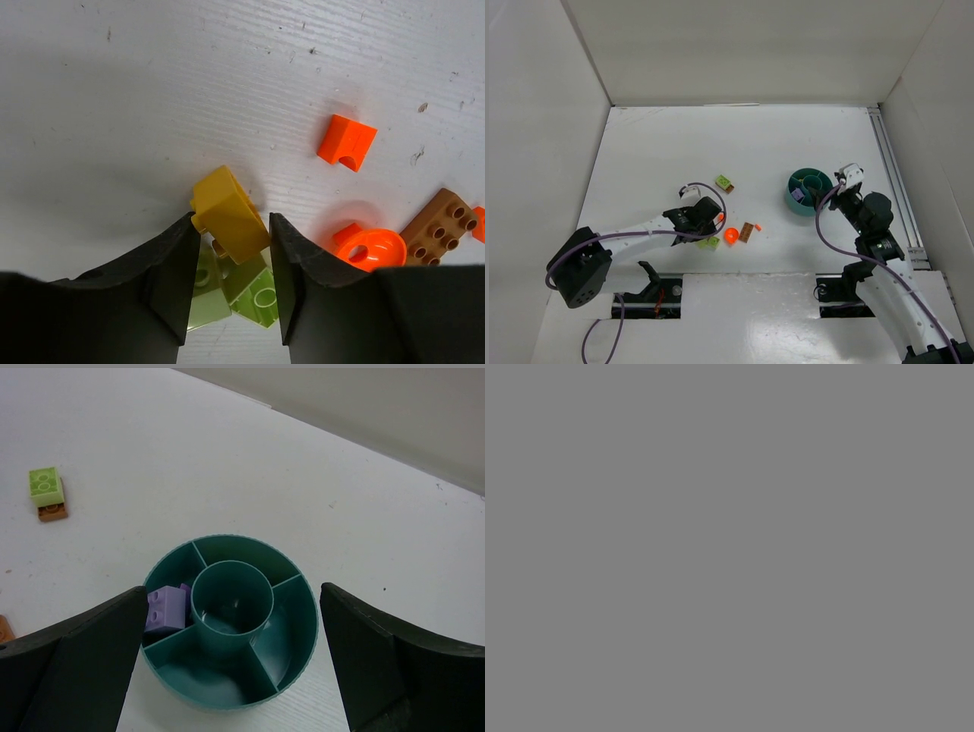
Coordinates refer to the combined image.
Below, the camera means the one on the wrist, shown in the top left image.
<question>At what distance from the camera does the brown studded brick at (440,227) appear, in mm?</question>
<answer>I'd estimate 174 mm.</answer>
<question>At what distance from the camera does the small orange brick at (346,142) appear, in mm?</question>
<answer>I'd estimate 137 mm.</answer>
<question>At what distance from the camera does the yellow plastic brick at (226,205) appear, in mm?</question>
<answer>I'd estimate 120 mm.</answer>
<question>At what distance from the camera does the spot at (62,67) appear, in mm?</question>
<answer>I'd estimate 114 mm.</answer>
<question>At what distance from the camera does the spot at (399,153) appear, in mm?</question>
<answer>I'd estimate 163 mm.</answer>
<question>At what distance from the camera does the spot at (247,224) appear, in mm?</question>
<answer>I'd estimate 124 mm.</answer>
